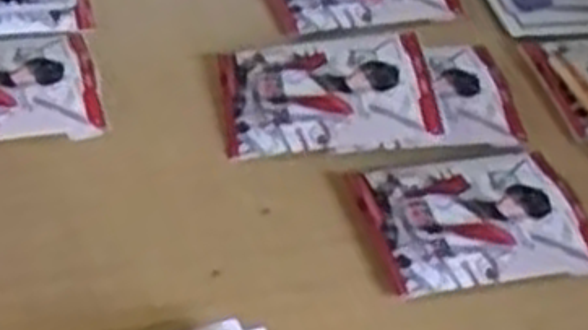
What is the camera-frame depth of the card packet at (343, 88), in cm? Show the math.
Opposite edges: (222, 107), (434, 90)
Actual span parallel to the image plane ≈ 10.6 cm
Span in the image = √((434 - 222)² + (107 - 90)²) = 213 px
Focal length ≈ 1200 px
Depth = focal length × actual span / span in the image = 1200 × 10.6 / 213 = 59.7 cm
